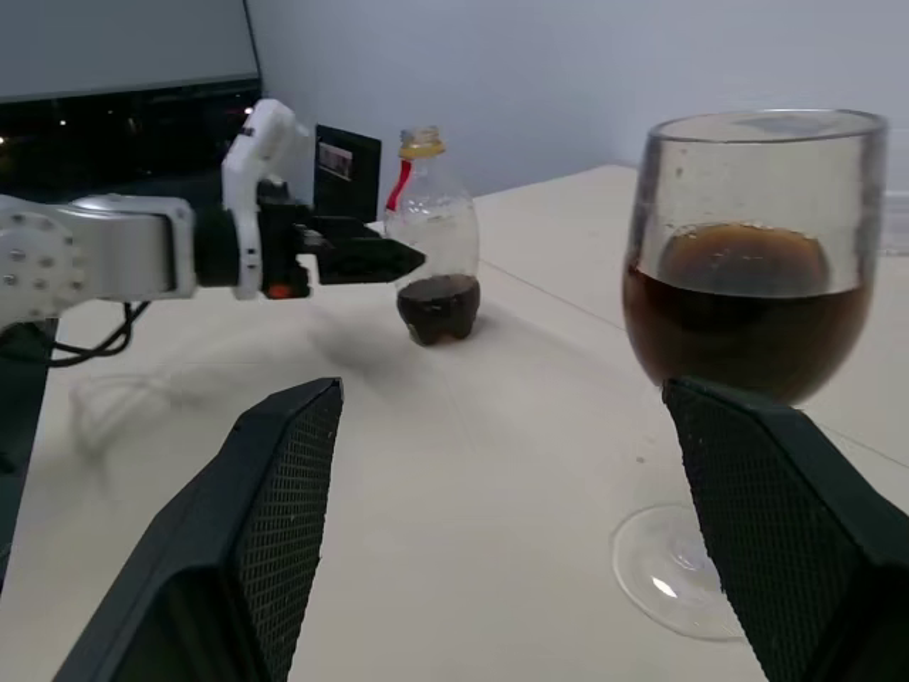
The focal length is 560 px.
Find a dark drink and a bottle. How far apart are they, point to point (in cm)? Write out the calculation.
Dark drink: pixel (436, 306), depth ≈ 41.4 cm
Bottle: pixel (431, 216), depth ≈ 39.8 cm
Offset across the image ≈ 6.2 cm
Depth offset = 41.4 - 39.8 = 1.6 cm
Straight-line distance = √(offset across the image² + depth offset²) = √(6.2² + 1.6²) = 6.4 cm
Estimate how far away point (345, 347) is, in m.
0.430
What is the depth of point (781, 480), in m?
0.068
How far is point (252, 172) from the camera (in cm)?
34.1
